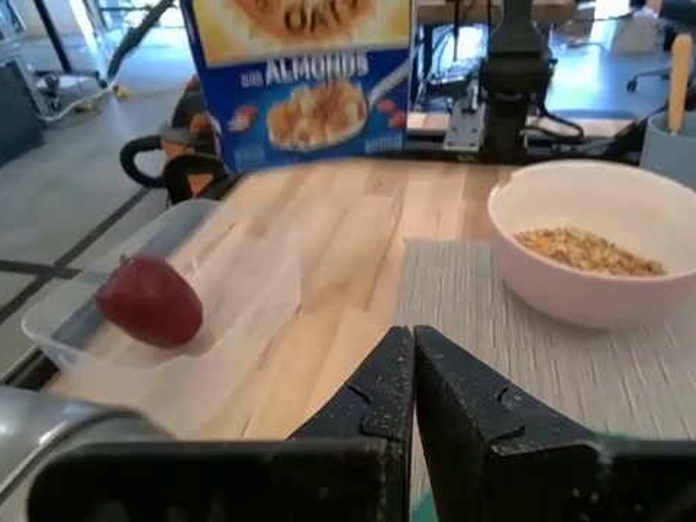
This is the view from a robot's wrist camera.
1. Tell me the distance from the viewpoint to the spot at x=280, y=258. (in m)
about 0.517 meters
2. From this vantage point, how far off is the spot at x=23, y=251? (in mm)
about 2134 millimeters
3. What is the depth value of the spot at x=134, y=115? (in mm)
about 3445 millimeters
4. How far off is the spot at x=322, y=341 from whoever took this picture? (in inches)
about 16.3 inches
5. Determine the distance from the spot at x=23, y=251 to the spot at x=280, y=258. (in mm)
about 2119 millimeters
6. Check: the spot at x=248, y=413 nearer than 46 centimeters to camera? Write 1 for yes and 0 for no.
1
